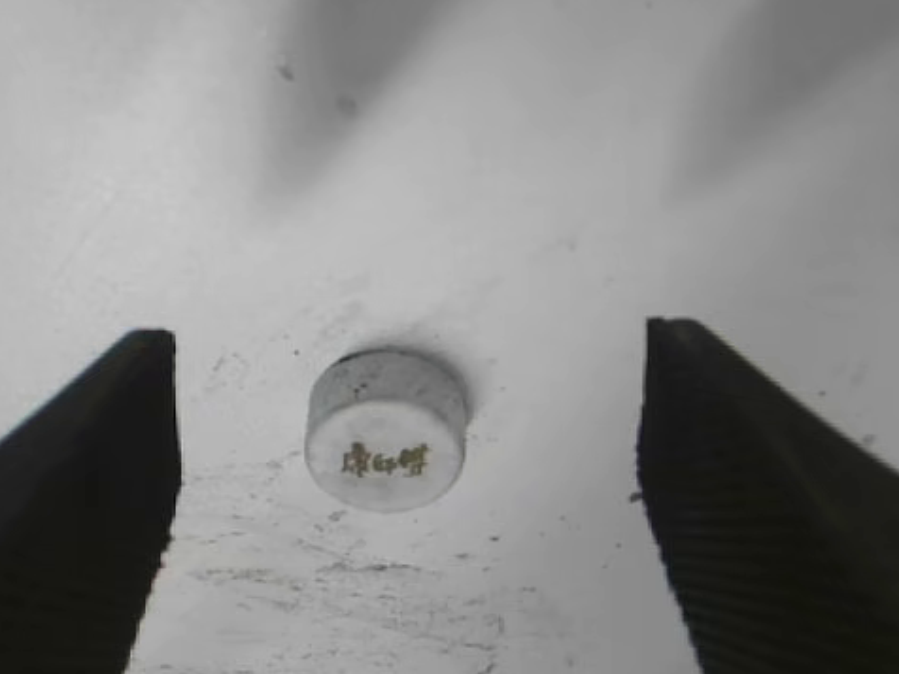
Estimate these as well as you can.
depth of the cap
Answer in inches.
Answer:
About 6.4 inches from the camera.
Set the gripper width for the cap: how wide is it? Answer in inches.
Answer:
About 1.1 inches.
